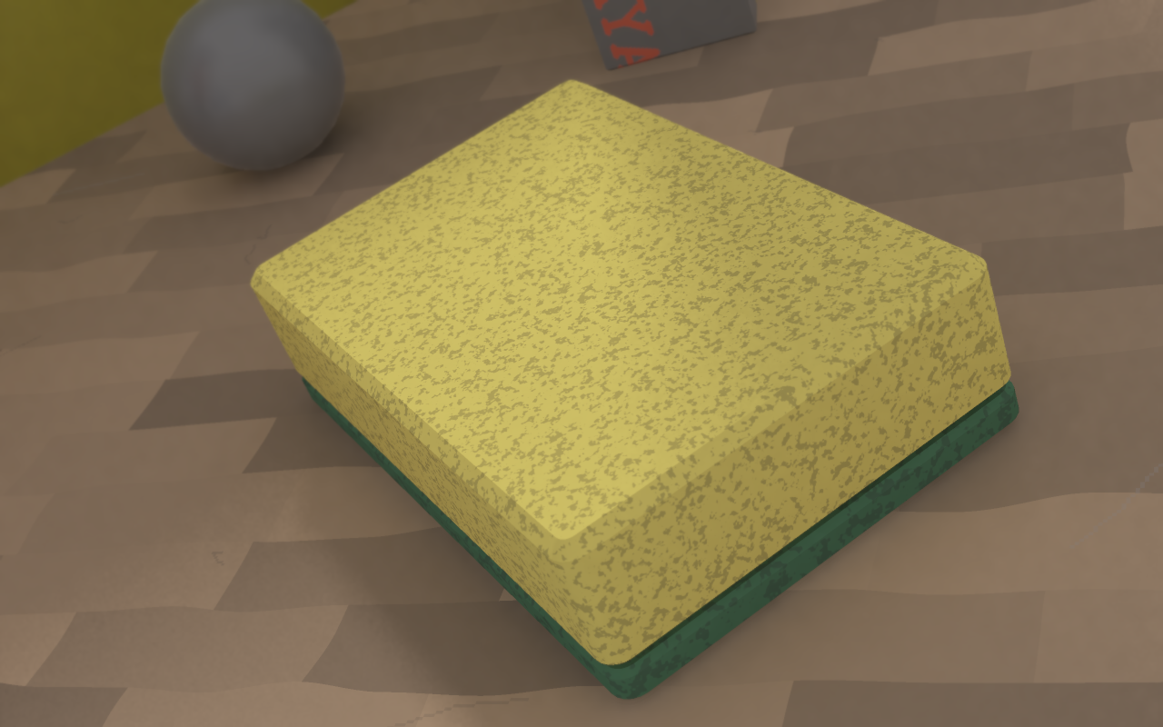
Query: The sponge @ (640, 368) is how far from the camera, in mm? Roughly is fine.
Result: 232
Query: The point at (243, 453) is how far from the camera, in mm? Roughly is fine.
Result: 303
Query: The point at (1000, 383) is how far from the camera, in mm? Roughly is fine.
Result: 237
Query: The point at (891, 385) is how far from the camera, in mm? Roughly is fine.
Result: 225
